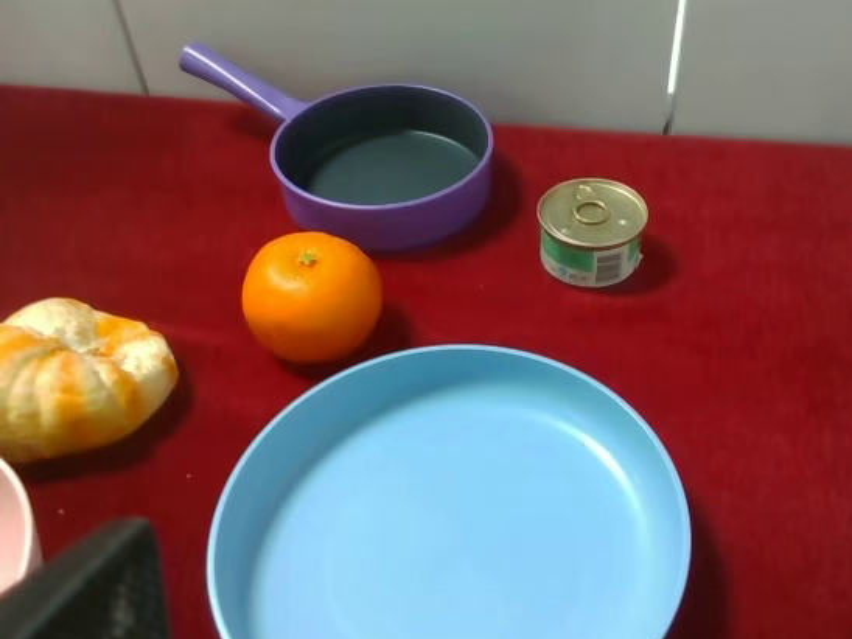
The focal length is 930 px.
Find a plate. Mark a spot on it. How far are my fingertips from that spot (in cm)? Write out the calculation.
Where the fingertips would meet: at (530, 580), depth: about 12.0 cm
Plate: at (468, 538), depth: about 40.8 cm
Ahead = object depth - fingertip depth = 40.8 - 12.0 = 28.8 cm
Right of the fingertips: about -1.6 cm
Down from the fingertips: about 5.6 cm
Total distance = sqrt(ahead^2 + right^2 + down^2) = sqrt(28.8^2 + (-1.6)^2 + 5.6^2) = 29.4 cm
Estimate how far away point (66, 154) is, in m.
0.66
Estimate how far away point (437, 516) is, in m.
0.42
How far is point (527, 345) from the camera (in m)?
0.50
